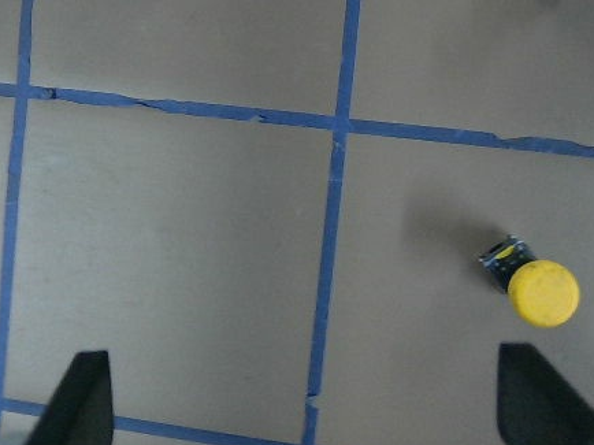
the yellow cap at x=544, y=289 depth (inches): 14
